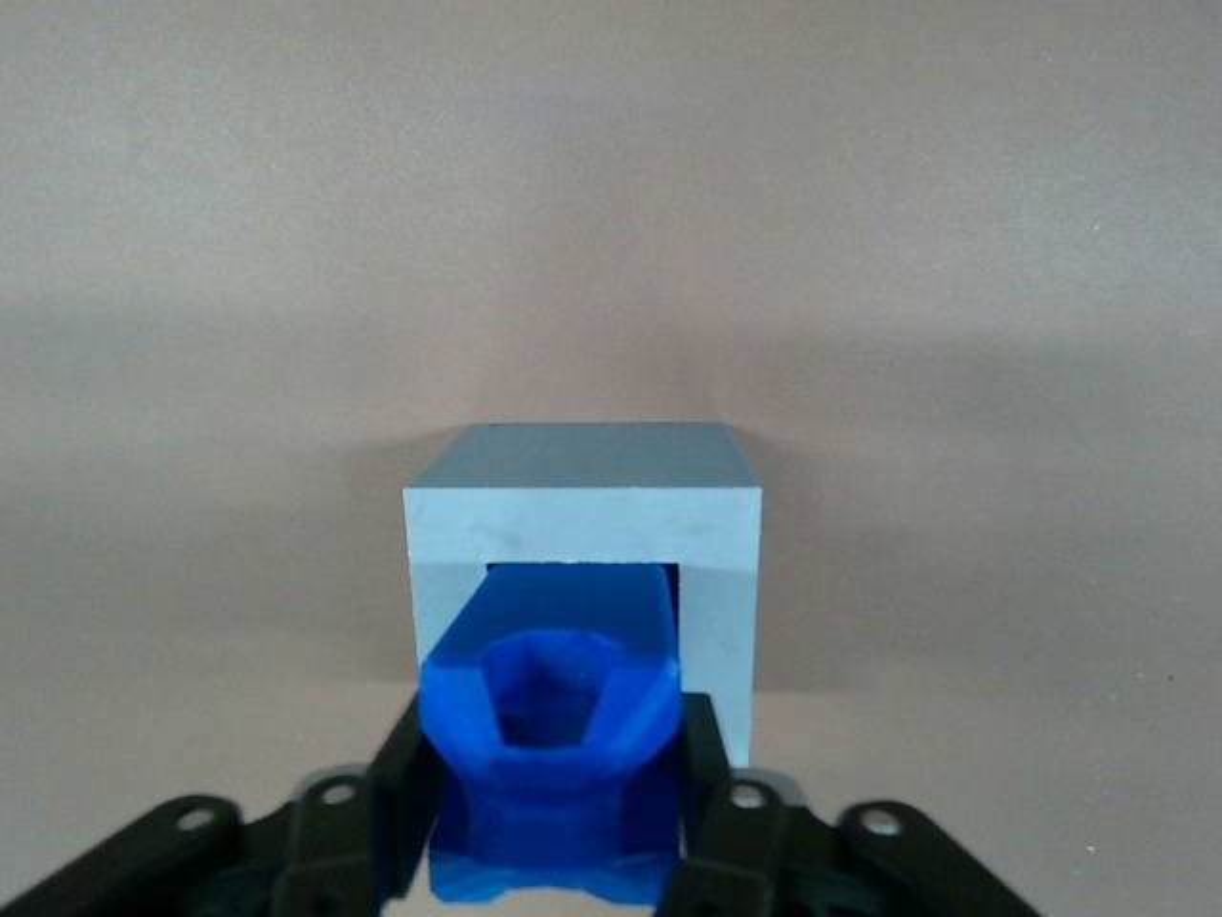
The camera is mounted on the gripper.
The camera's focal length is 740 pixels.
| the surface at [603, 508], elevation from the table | 0.078 meters |
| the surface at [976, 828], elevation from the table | 0.000 meters |
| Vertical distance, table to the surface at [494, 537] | 0.078 meters |
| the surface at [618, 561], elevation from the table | 0.078 meters |
